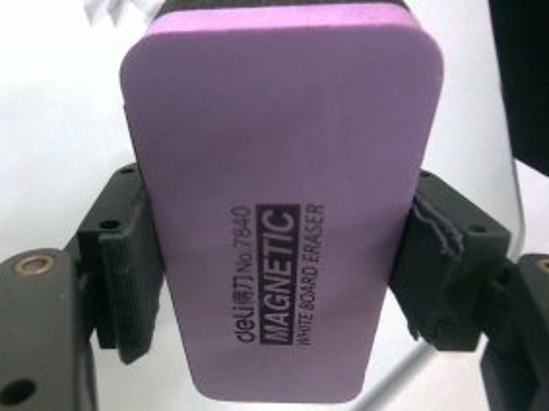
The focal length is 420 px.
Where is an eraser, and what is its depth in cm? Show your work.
Location: (280, 146)
Edge pixels: (152, 205), (412, 200)
Span in the image = sqrt((412 - 152)**2 + (205 - 200)**2) = 260 px
Physical span ~ 5.6 cm
Depth = focal length * physical span / span in the image = 420 * 5.6 / 260 = 9.0 cm
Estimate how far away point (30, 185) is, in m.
0.156
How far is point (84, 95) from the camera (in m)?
0.166
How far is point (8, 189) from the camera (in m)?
0.153
